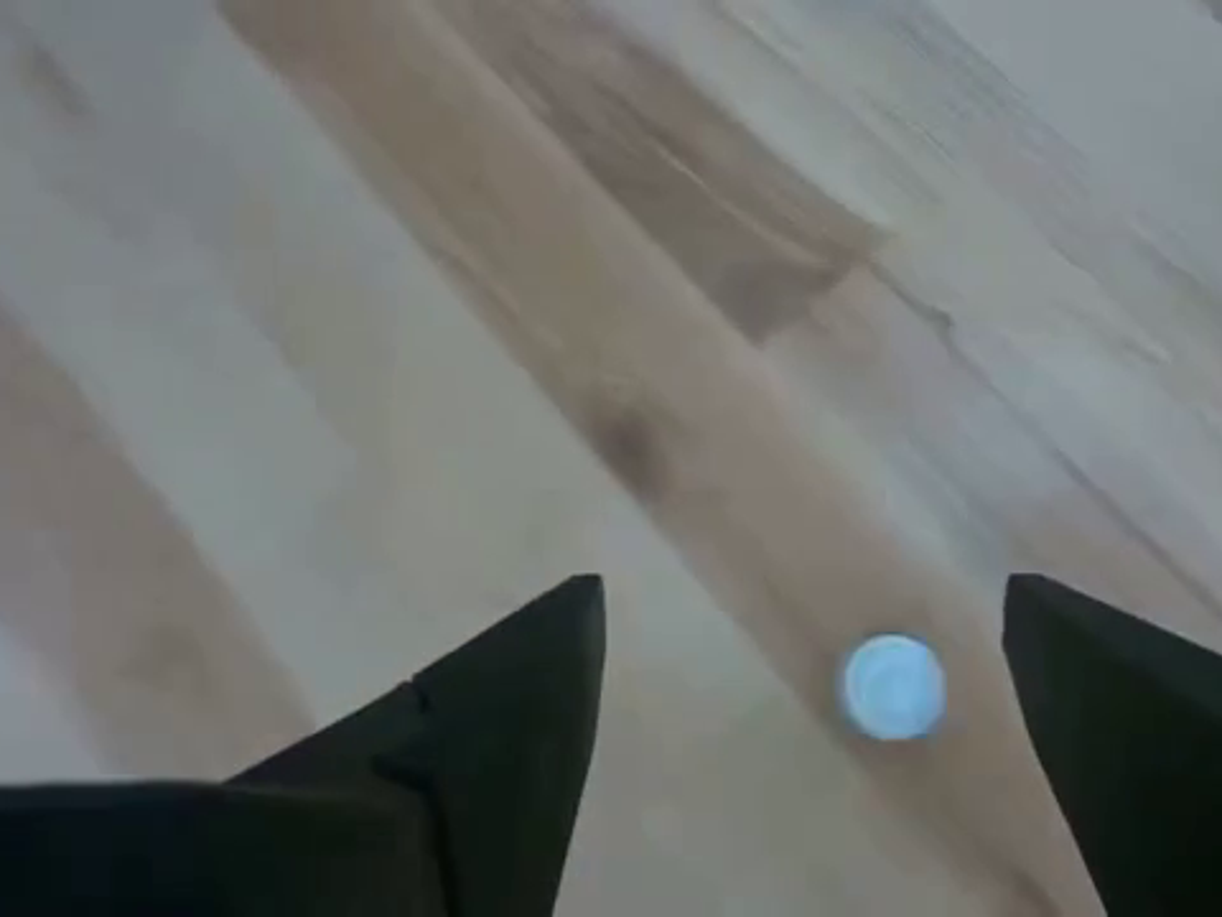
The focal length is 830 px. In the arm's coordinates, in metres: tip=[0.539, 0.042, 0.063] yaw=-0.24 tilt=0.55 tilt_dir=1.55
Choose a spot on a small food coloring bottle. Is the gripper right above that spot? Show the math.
Small food coloring bottle: at (892, 686)
Going straight down, the gripper lands at: (818, 607)
Gap right in the image: about 0.014 m
Gap up in the image: about -0.013 m
Image right, in the arm's axes = (cos(yaw), sin(yaw)) = (cos(-0.24), sin(-0.24)) = (0.971, -0.238)
Image up, in the arm's axes = (-sin(yaw), cos(yaw)) = (0.238, 0.971)
Move = gap right * image right + gap up * image up = 0.014 * (0.971, -0.238) + (-0.013) * (0.238, 0.971) = (0.011, -0.016) m
New position = tip + move = (0.539, 0.042) + (0.011, -0.016) = (0.550, 0.026) m
Length of the move = sqrt(0.011^2 + (-0.016)^2) = 0.019 m
Lined up (within 0.02 m)? 0.019 < 0.02, so yes
